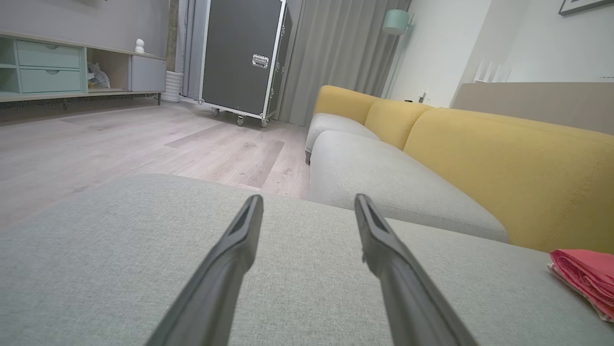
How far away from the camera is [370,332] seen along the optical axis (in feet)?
0.675

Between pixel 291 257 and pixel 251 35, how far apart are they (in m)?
2.514

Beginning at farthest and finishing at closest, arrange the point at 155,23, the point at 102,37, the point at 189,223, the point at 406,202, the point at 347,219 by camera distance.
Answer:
the point at 155,23 > the point at 102,37 > the point at 406,202 > the point at 347,219 > the point at 189,223

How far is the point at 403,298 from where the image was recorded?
0.062 metres

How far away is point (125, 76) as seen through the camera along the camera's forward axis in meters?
1.986

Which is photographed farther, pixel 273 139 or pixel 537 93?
pixel 273 139

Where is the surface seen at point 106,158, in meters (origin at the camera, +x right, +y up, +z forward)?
(-1.013, 0.126, 1.157)

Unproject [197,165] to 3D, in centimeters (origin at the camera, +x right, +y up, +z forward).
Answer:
(-63.2, 10.5, 135.9)

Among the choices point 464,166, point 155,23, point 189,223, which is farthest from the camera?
point 155,23

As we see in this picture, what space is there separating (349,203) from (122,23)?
2.862 metres

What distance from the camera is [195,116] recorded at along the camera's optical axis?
246.8 cm

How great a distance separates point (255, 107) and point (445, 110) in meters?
1.792

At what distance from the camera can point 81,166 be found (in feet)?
3.359

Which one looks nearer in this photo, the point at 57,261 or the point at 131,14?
the point at 57,261

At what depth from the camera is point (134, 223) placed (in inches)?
10.71

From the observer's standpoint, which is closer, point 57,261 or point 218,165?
point 57,261

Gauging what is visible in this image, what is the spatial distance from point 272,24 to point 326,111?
1.023m

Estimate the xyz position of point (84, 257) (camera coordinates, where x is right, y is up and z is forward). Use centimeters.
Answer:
(-21.0, -7.1, 21.2)

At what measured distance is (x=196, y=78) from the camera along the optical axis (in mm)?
3240

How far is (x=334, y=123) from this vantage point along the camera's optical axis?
194.3 cm

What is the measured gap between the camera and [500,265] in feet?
1.201

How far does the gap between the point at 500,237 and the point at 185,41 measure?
3.870 meters

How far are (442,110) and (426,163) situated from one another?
1.174 feet
